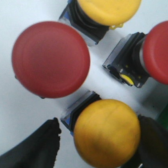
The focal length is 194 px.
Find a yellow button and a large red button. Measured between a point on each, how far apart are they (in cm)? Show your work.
Yellow button: pixel (107, 133), depth ≈ 10.6 cm
Large red button: pixel (50, 60), depth ≈ 9.5 cm
Offset in the image plane ≈ 4.7 cm
Depth offset = 10.6 - 9.5 = 1.1 cm
Total distance = √(offset in the image plane² + depth offset²) = √(4.7² + 1.1²) = 4.8 cm
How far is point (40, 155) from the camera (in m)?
0.088
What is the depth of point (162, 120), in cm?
13.0
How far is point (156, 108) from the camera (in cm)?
19.9
